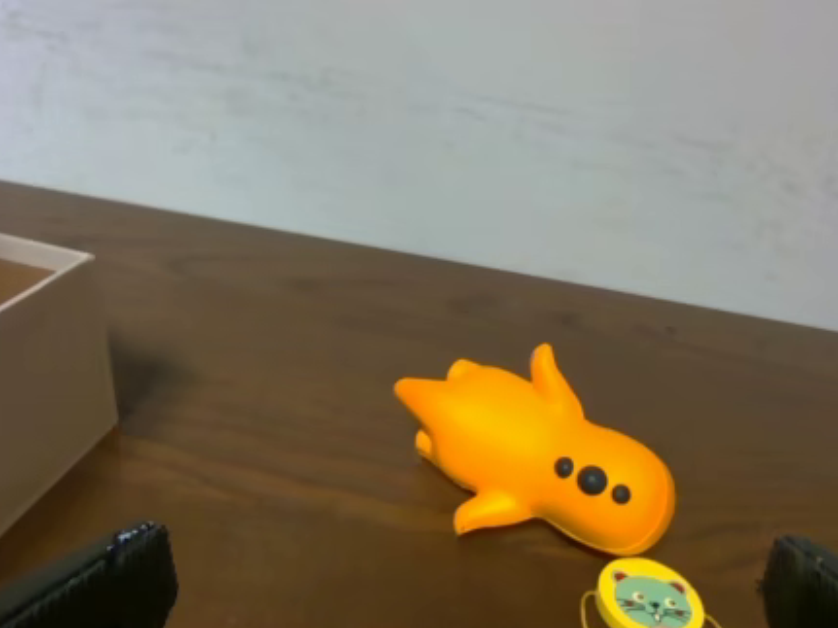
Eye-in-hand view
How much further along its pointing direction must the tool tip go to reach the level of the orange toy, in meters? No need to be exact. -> 0.18
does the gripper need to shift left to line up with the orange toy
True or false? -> False.
